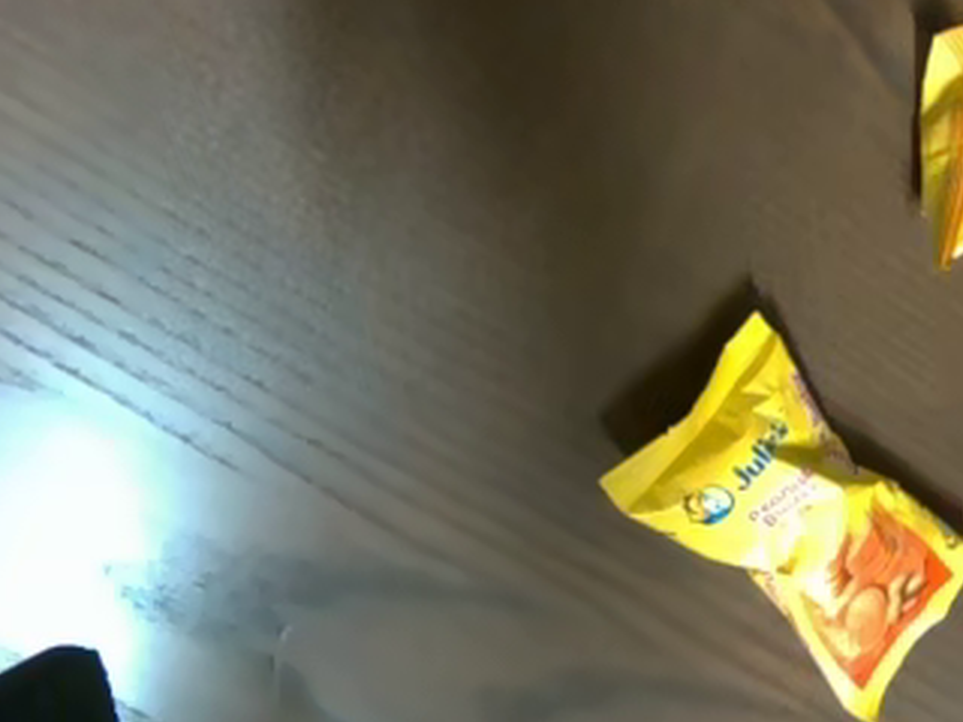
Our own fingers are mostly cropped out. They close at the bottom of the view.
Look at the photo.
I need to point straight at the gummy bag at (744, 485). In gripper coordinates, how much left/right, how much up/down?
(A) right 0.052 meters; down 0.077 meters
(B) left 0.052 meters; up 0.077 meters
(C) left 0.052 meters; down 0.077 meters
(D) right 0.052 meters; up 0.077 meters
(A) right 0.052 meters; down 0.077 meters
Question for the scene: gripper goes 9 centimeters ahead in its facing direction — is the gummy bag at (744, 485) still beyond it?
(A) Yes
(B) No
(A) Yes
